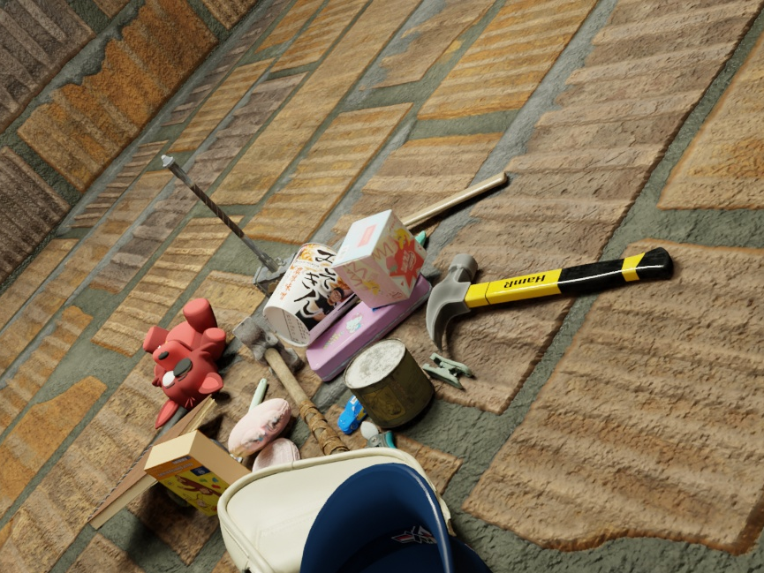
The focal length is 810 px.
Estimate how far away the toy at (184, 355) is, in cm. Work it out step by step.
Edge pixels: (206, 299), (155, 427)
Real span ≈ 23.8 cm
Span in pixels = √((206 − 155)² + (427 − 299)²) = 138 px
Depth = focal length × real span ÷ span in pixels = 810 × 23.8 ÷ 138 = 139.7 cm
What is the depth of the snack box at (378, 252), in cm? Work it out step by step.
Edge pixels: (350, 226), (410, 295)
Real span ≈ 13.0 cm
Span in pixels = √((410 − 350)² + (295 − 226)²) = 91 px
Depth = focal length × real span ÷ span in pixels = 810 × 13.0 ÷ 91 = 115.7 cm
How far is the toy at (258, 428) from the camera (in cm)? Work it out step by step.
Edge pixels: (231, 454), (286, 400)
Real span ≈ 10.9 cm
Span in pixels = √((286 − 231)² + (454 − 400)²) = 77 px
Depth = focal length × real span ÷ span in pixels = 810 × 10.9 ÷ 77 = 114.7 cm
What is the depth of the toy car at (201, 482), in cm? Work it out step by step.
Edge pixels: (220, 443), (185, 500)
Real span ≈ 10.0 cm
Span in pixels = √((220 − 185)² + (500 − 443)²) = 67 px
Depth = focal length × real span ÷ span in pixels = 810 × 10.0 ÷ 67 = 120.9 cm
